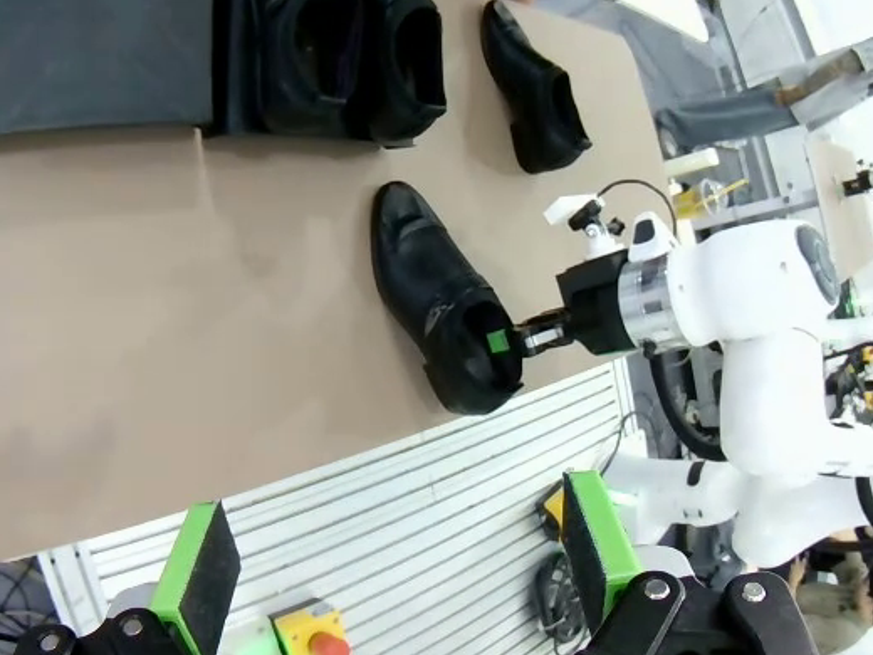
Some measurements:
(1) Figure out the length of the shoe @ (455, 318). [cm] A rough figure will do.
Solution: 27cm or so.
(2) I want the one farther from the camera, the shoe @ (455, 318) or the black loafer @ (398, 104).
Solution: The shoe is the farther one.
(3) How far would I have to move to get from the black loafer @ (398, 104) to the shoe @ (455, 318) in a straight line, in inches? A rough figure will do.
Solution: ~9in
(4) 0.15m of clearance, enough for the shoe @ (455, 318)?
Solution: Yes
